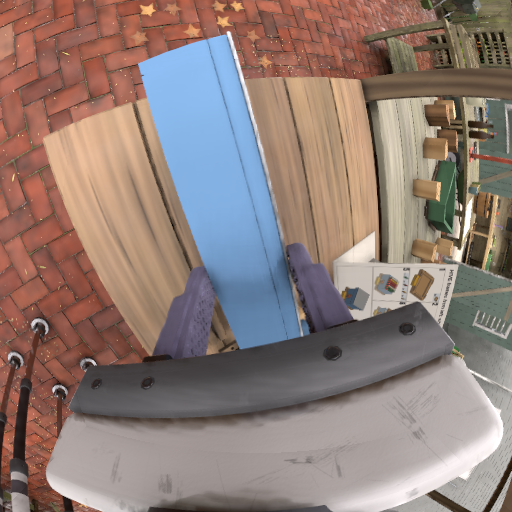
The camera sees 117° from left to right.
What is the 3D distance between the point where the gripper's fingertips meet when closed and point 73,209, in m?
0.263

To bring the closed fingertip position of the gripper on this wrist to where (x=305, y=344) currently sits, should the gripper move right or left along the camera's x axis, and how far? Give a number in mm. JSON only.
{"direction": "right", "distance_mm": 17}

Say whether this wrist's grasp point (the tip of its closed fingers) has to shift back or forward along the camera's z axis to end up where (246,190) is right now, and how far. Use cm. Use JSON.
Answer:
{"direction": "back", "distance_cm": 2.7}

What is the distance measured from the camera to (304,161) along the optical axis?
447mm

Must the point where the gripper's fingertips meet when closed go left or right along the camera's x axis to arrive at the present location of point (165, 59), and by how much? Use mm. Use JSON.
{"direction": "left", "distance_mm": 40}

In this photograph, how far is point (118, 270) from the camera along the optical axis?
1.036ft

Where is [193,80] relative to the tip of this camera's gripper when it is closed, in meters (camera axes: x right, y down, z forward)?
(-0.026, -0.092, -0.055)

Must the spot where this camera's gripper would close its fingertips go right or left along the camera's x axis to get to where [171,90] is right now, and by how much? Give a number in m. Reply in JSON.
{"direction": "left", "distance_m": 0.037}

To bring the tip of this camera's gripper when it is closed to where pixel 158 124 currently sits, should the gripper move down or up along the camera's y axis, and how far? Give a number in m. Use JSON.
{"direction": "up", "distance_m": 0.073}

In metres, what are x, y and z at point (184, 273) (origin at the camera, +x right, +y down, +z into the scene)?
(-0.110, 0.027, 0.376)

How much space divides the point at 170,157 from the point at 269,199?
0.182 ft

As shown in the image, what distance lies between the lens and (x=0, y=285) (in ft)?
2.342

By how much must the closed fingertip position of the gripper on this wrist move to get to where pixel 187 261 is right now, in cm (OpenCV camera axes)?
(-10.1, 0.0, 22.4)

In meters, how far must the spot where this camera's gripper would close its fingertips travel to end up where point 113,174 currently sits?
0.248

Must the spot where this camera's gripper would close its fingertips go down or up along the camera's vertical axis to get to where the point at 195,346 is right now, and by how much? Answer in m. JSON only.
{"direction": "down", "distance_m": 0.030}

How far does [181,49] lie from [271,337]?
18.6 cm

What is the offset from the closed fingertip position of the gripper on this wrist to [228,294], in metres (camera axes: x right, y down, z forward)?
(-0.013, 0.016, 0.001)

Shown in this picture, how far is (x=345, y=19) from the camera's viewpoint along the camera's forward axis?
1336 mm

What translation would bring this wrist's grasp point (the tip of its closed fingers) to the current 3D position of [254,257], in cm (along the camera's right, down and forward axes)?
(0.3, -0.7, -0.9)

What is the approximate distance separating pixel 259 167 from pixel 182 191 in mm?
41
